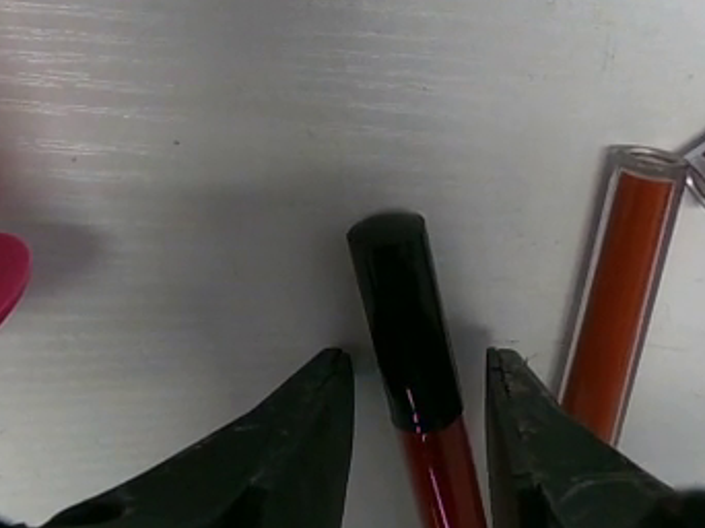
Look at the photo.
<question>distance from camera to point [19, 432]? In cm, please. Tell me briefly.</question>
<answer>Point [19, 432] lies at roughly 14.7 centimeters from the camera.</answer>
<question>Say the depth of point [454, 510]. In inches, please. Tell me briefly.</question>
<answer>The camera is separated from point [454, 510] by 6.2 inches.</answer>
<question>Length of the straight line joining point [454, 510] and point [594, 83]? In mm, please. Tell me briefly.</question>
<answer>Going straight from point [454, 510] to point [594, 83] covers 85 millimeters.</answer>
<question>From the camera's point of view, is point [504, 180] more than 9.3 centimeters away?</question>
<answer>yes</answer>
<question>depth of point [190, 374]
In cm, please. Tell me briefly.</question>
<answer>Point [190, 374] sits 14.7 centimeters from the camera.</answer>
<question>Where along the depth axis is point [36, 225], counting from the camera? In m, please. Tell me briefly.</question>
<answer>The distance between the lens and point [36, 225] is 0.133 meters.</answer>
